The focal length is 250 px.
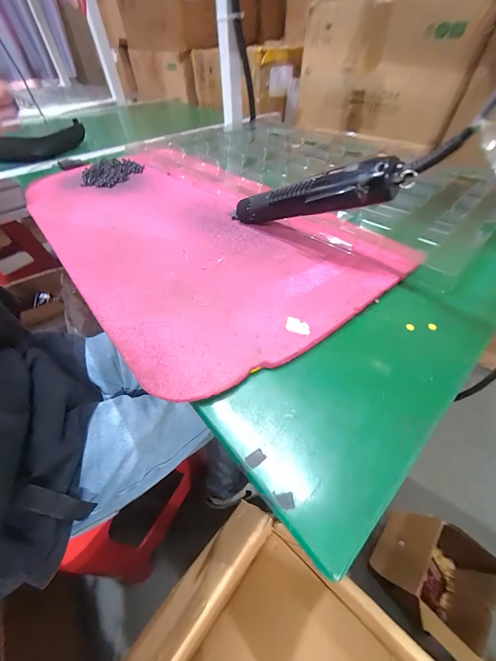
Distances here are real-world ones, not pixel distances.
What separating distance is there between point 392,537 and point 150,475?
0.697 meters

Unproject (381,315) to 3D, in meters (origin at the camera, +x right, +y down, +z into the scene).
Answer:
(0.131, -0.015, 0.242)

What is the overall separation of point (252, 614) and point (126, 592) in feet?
1.484

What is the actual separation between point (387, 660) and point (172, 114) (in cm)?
200.6

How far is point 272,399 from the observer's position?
19.0cm

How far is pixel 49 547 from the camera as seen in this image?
0.936 feet

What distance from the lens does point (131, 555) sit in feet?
1.851

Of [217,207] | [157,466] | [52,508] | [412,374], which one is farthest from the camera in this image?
[157,466]

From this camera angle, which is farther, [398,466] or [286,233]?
[286,233]

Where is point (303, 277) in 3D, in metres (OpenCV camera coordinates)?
(0.061, -0.058, 0.269)

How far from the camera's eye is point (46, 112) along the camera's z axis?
957mm

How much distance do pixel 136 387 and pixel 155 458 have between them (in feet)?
0.401

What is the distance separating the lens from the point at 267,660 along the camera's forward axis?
16.35 inches

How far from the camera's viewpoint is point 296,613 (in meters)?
0.451

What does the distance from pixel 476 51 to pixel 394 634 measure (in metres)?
1.145

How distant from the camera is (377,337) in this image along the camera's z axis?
0.743 feet

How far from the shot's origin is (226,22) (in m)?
0.577

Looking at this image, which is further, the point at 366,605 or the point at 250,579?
the point at 250,579

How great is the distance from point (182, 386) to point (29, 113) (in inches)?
55.03

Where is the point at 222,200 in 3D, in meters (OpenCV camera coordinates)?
(-0.040, -0.208, 0.394)

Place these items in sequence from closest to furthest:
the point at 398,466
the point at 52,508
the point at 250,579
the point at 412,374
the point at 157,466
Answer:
1. the point at 398,466
2. the point at 412,374
3. the point at 52,508
4. the point at 157,466
5. the point at 250,579

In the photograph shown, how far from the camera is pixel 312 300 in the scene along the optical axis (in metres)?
0.244

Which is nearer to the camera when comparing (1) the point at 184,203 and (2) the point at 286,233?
(2) the point at 286,233
